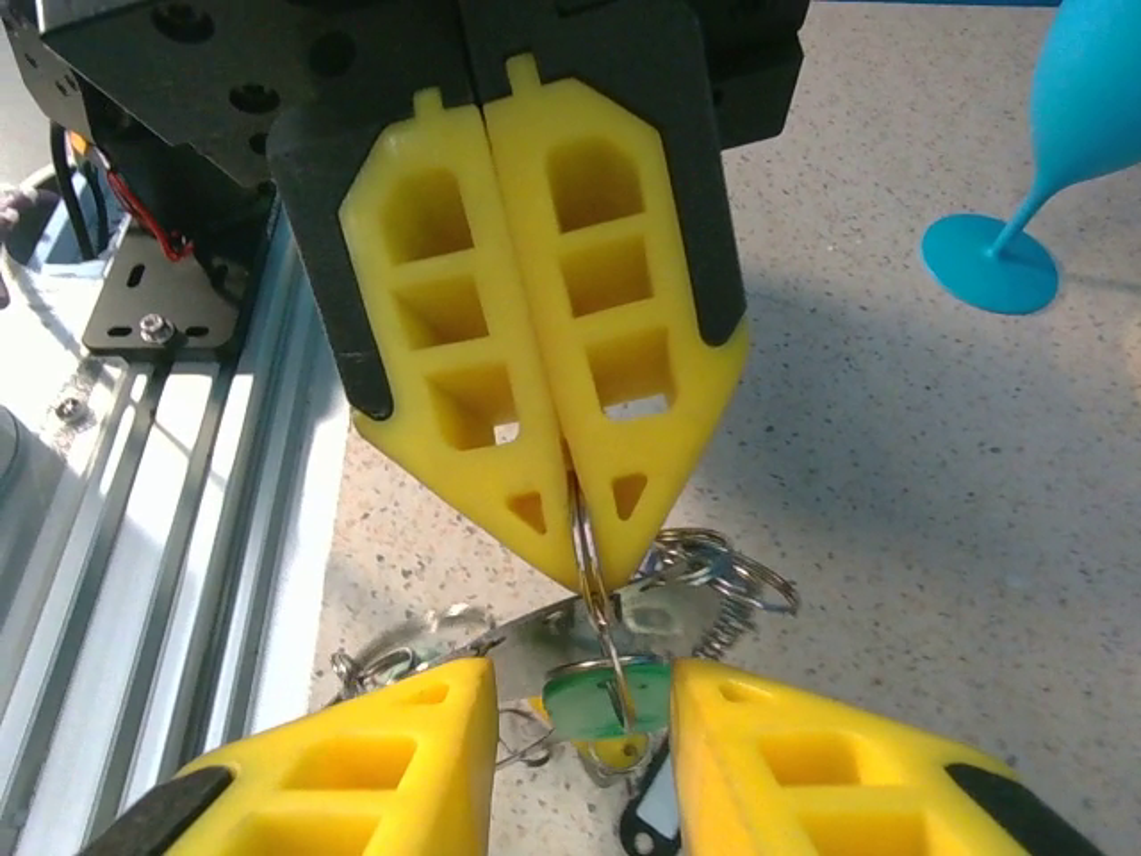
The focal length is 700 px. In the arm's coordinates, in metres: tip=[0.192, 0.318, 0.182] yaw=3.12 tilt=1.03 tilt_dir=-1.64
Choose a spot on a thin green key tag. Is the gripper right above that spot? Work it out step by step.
Thin green key tag: pixel (580, 691)
Going straight down, the gripper lands at: (576, 715)
Offset right in the image ≈ 0.001 m
Offset up in the image ≈ 0.003 m
Image right, in the arm's axes = (cos(yaw), sin(yaw)) = (cos(3.12), sin(3.12)) = (-1.000, 0.022)
Image up, in the arm's axes = (-sin(yaw), cos(yaw)) = (-0.022, -1.000)
Move = offset right × image right + offset up × image up = 0.001 × (-1.000, 0.022) + 0.003 × (-0.022, -1.000) = (-0.001, -0.003) m
Target = tip + move = (0.192, 0.318) + (-0.001, -0.003) = (0.191, 0.315) m
Length of the move = √((-0.001)² + (-0.003)²) = 0.003 m
Lined up (within 0.02 m)? 0.003 < 0.02, so yes
